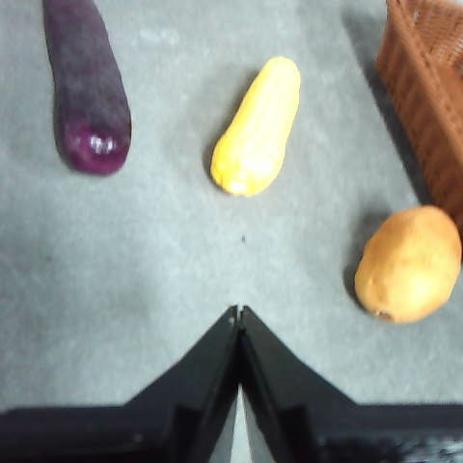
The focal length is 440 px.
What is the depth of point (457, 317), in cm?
35.0
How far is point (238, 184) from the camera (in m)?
0.28
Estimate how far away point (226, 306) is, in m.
0.26
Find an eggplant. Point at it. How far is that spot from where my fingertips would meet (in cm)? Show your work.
Where the fingertips would meet: pixel (238, 320), depth ≈ 13.3 cm
Eggplant: pixel (88, 92), depth ≈ 23.7 cm
Forward = object depth - fingertip depth = 23.7 - 13.3 = 10.4 cm
Right of the fingertips ≈ -8.1 cm
Down from the fingertips ≈ -10.3 cm
Total distance = √(forward² + right² + down²) = √(10.4² + (-8.1)² + (-10.3)²) = 16.7 cm
